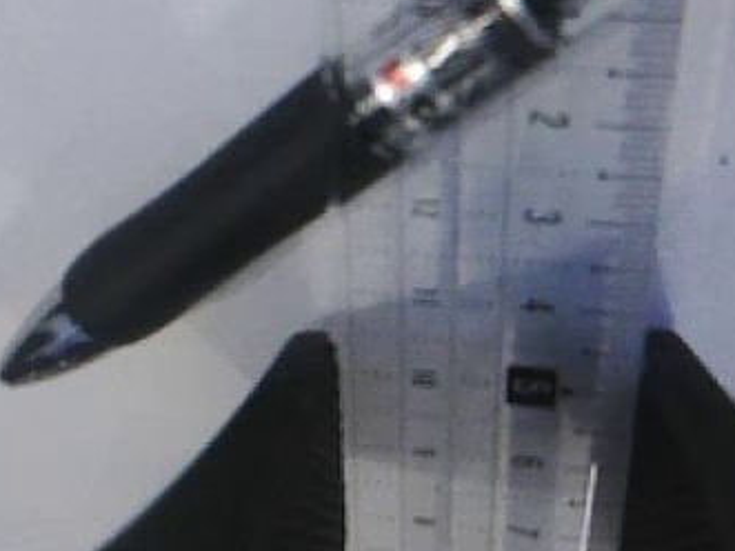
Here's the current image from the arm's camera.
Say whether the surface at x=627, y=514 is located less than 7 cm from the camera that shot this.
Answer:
no
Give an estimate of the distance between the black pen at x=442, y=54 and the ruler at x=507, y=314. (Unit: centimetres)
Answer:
It comes to 2.7 cm.
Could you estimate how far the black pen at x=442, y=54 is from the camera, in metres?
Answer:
It's 0.088 m away.
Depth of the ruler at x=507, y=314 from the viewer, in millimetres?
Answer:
It's 103 mm away.
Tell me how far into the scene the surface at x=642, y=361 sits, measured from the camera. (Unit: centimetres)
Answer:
Around 10.8 cm.
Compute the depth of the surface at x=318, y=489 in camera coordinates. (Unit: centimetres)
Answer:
9.9 cm or so.
